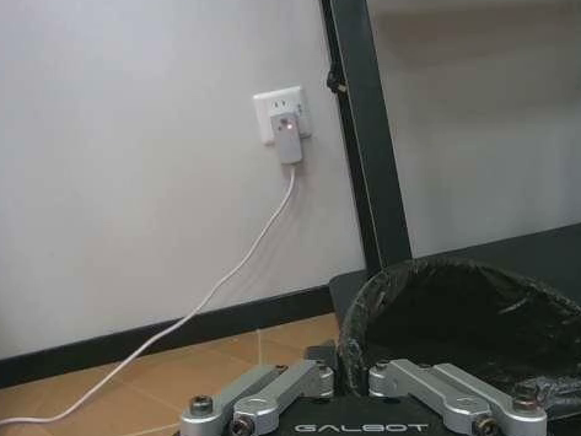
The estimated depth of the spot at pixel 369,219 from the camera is 31 in.
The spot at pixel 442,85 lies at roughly 34 in from the camera.
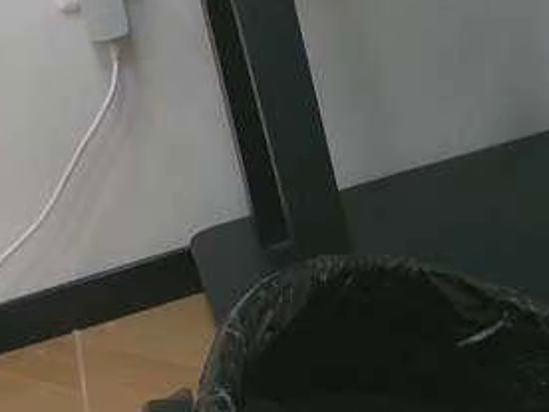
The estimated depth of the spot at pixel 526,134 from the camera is 39 in.
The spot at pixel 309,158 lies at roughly 23 in from the camera.
